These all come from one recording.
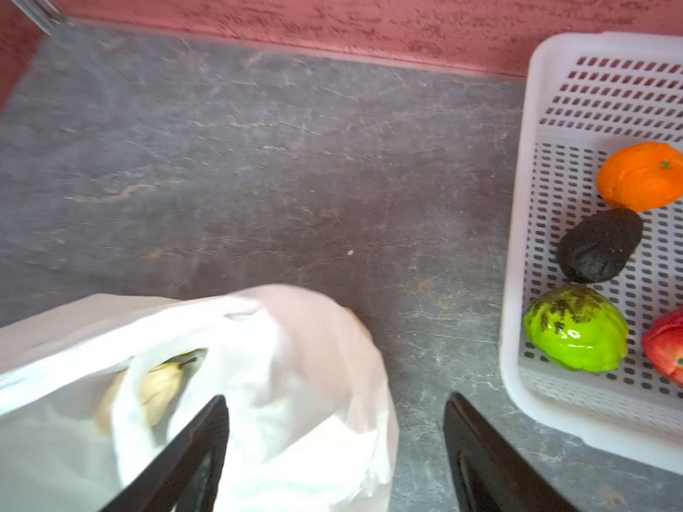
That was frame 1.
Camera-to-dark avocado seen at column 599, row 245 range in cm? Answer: 29.4 centimetres
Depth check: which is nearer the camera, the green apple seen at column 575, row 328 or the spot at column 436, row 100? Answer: the green apple seen at column 575, row 328
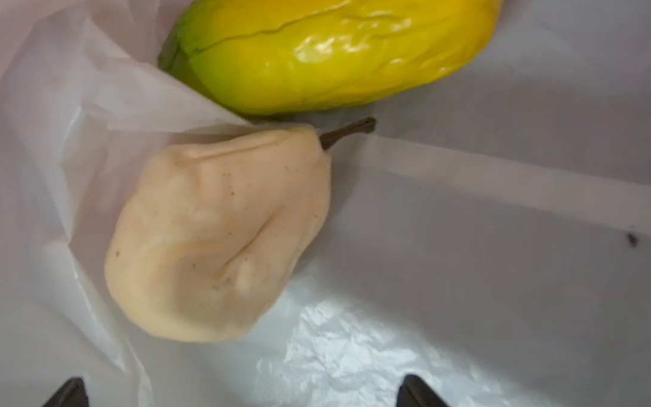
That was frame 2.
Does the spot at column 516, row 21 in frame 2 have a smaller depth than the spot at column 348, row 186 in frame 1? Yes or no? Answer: yes
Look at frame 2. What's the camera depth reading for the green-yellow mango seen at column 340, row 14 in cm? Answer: 12.2 centimetres
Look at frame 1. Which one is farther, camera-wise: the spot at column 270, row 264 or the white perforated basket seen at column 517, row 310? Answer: the spot at column 270, row 264
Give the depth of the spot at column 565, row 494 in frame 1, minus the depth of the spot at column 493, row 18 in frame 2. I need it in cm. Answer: 16.4 centimetres
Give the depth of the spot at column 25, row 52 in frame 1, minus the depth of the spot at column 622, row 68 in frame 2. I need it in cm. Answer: 40.0 centimetres
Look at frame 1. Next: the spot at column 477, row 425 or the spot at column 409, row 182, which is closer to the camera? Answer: the spot at column 477, row 425
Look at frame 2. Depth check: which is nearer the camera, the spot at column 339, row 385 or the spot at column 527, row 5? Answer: the spot at column 527, row 5
